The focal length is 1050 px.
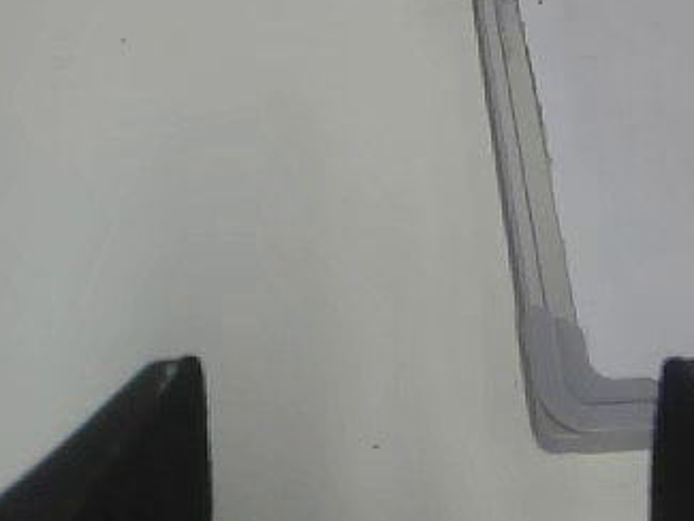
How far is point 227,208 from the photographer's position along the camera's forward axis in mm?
427

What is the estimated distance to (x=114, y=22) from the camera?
486 mm

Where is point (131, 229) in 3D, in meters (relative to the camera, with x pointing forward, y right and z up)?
(0.424, -0.086, 0.013)

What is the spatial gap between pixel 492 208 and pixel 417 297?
51 mm

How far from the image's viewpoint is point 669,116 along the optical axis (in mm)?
428

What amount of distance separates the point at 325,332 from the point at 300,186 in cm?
6.8

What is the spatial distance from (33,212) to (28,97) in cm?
6.3

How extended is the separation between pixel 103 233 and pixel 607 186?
0.201 metres

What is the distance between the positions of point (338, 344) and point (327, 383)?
16 millimetres

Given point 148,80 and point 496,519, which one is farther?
point 148,80

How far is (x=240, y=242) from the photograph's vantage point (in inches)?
16.44

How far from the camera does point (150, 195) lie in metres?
0.433

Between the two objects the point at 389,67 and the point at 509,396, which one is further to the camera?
the point at 389,67

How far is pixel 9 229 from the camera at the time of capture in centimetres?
42.8

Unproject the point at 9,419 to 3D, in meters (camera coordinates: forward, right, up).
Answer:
(0.384, -0.118, -0.055)

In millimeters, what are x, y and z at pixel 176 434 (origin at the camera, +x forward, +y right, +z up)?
(106, -17, -17)

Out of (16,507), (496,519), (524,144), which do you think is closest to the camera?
(16,507)

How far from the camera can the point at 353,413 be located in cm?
37.7

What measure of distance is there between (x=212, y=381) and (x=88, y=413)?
0.144 feet

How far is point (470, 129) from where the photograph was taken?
17.36 inches

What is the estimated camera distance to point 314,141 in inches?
17.41

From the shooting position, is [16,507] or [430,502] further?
[430,502]

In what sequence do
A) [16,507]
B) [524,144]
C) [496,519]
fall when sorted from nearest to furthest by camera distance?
[16,507]
[496,519]
[524,144]
